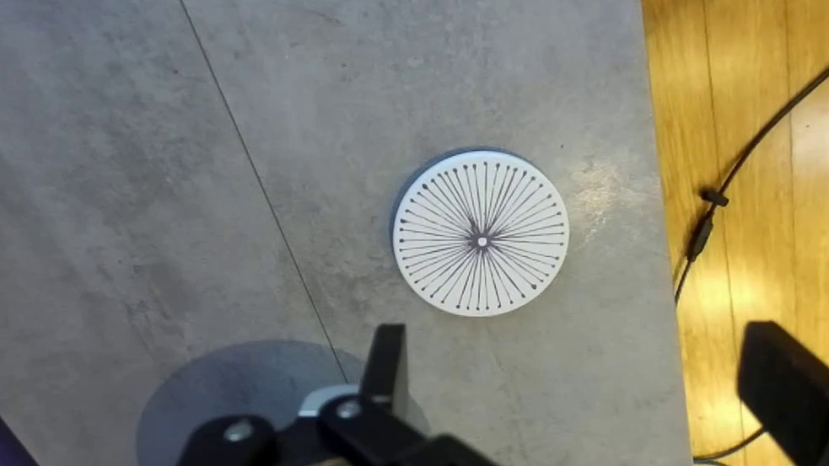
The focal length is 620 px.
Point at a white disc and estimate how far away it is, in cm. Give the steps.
Position in the image: (480, 232)
Edge pixels: (408, 281), (552, 185)
Apparent size = sqrt((552 - 408)^2 + (281 - 185)^2) = 173 px
Physical size: about 10.3 cm
Depth = focal length * physical size / apparent size = 620 * 10.3 / 173 = 36.9 cm
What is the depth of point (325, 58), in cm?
31.9
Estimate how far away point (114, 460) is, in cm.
42.9
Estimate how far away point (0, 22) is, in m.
0.305
